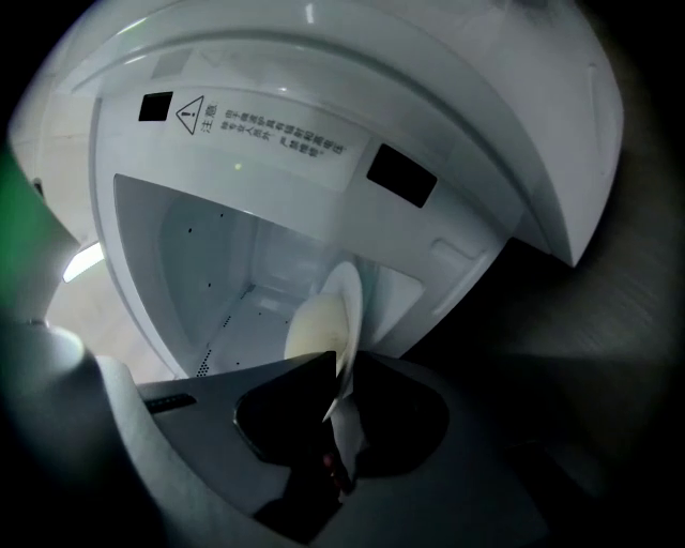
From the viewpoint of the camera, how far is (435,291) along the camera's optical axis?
0.225ft

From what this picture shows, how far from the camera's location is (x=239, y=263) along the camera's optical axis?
0.29 metres

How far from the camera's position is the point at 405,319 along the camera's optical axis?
3.23 inches

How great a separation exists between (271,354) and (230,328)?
0.10m

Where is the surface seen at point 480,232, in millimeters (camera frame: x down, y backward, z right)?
(-16, -52, 54)

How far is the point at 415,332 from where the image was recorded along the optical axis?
88 mm

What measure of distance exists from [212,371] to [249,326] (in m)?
0.12

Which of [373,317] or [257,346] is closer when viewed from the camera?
[373,317]

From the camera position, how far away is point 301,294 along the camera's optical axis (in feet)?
1.36

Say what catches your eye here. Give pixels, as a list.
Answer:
- food [311,328]
- plate [350,304]

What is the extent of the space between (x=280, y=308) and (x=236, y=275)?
0.432ft

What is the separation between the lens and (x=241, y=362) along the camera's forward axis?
234mm

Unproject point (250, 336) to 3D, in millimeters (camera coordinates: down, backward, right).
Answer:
(126, -282, -186)

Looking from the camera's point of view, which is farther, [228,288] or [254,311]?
[254,311]

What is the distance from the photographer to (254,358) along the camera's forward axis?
252mm

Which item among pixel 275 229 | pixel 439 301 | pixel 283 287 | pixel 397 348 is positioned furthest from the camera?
pixel 283 287

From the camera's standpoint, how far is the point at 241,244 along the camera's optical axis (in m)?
0.27

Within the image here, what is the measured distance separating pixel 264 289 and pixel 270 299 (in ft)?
0.10
